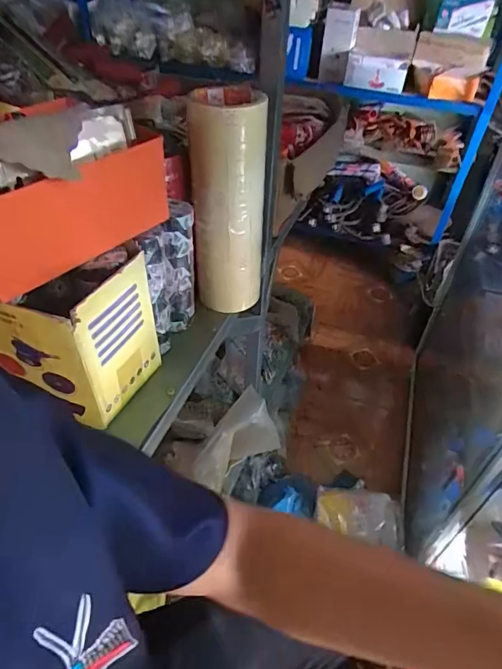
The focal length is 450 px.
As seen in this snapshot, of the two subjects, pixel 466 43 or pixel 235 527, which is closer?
pixel 235 527

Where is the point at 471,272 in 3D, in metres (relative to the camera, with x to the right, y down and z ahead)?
(0.756, -0.214, 1.541)

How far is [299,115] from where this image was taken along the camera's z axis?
38.56 inches

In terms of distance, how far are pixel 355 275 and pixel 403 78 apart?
762 mm

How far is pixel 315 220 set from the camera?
6.380 ft

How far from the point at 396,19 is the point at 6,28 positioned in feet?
5.597

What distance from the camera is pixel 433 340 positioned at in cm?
174.3

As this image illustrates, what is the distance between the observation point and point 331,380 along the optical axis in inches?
69.38

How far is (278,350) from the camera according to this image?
4.500 feet

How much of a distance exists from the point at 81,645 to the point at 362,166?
83.37 inches

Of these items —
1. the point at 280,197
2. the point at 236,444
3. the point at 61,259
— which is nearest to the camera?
the point at 61,259

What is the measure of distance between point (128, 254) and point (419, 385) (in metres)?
1.645

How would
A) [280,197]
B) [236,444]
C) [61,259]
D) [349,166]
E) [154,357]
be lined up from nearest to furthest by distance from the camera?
1. [61,259]
2. [154,357]
3. [280,197]
4. [236,444]
5. [349,166]

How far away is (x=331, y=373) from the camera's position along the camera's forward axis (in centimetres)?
175.5

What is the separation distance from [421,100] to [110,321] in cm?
168.3

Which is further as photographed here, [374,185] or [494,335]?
[374,185]

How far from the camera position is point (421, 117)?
1.775 m

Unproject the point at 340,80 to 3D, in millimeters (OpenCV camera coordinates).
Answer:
(316, -894, 1582)

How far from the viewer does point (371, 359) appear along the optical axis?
1.714m

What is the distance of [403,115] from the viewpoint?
1.780 metres

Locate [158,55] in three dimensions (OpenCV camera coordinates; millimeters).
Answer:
(-357, -1075, 1728)

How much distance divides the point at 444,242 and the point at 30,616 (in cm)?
187.6

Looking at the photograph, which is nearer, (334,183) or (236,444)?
(236,444)
